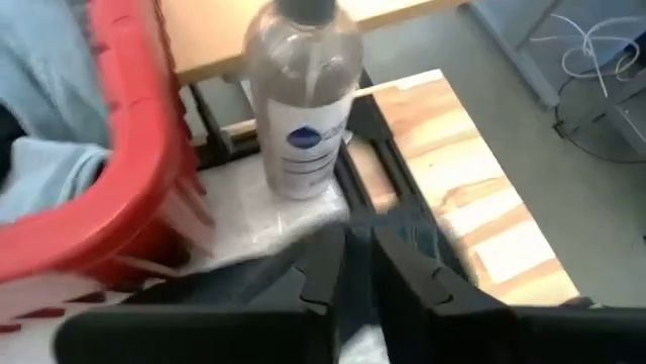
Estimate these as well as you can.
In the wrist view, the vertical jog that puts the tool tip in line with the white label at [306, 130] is 11 millimeters up.
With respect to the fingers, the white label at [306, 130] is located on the left.
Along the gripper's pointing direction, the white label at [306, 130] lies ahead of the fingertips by 123 millimeters.
